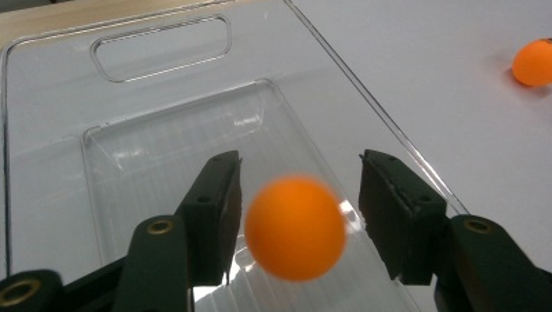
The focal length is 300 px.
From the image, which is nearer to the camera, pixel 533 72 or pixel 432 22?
pixel 533 72

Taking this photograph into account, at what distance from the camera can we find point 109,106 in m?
0.232

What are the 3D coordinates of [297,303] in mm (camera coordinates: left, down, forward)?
(-12, 83, 169)

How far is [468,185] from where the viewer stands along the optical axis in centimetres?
21.8

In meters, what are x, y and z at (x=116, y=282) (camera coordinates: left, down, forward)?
(0.036, 0.029, 0.067)

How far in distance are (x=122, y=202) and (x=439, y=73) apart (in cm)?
28.7

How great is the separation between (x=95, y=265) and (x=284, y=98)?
176 mm

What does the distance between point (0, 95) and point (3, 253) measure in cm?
13.4

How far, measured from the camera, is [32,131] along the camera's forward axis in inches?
8.55

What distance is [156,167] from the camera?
8.20 inches

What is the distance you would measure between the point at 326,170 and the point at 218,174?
0.138m

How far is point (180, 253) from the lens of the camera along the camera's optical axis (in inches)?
2.44

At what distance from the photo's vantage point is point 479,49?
30.4 centimetres

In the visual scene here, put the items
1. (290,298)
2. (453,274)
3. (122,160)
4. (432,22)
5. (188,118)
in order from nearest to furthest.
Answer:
(453,274) < (290,298) < (122,160) < (188,118) < (432,22)

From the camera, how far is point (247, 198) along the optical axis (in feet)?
0.663

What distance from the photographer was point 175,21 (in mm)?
295

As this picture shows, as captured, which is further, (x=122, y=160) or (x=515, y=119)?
(x=515, y=119)

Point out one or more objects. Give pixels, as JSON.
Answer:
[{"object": "clear box", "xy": [47, 129]}]
